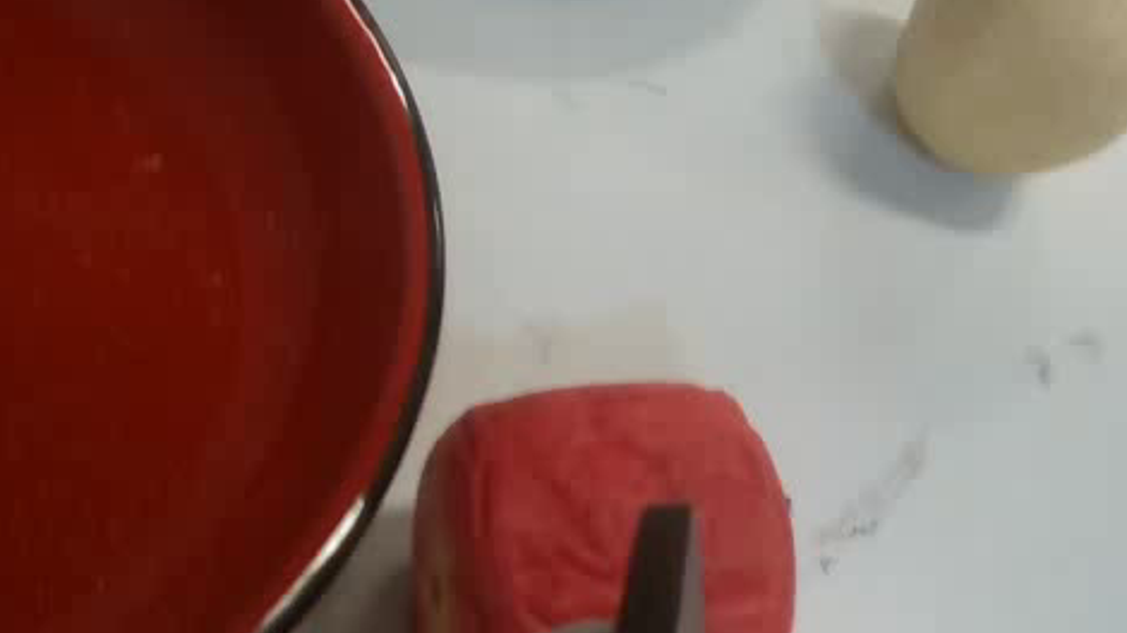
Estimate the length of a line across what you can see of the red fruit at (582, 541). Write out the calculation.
True span ≈ 7.1 cm
Edge pixels: (413, 545), (791, 538)
Apparent span = √((791 - 413)² + (545 - 538)²) = 378 px
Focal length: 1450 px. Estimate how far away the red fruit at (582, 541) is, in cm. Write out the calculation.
Distance = focal length · true span / apparent span = 1450 · 7.1 / 378 = 27.2 cm
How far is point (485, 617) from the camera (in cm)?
24.1
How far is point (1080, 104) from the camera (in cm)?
37.3
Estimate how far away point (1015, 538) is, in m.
0.368
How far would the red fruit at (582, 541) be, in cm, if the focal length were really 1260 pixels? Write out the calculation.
Distance = focal length · true span / apparent span = 1260 · 7.1 / 378 = 23.7 cm
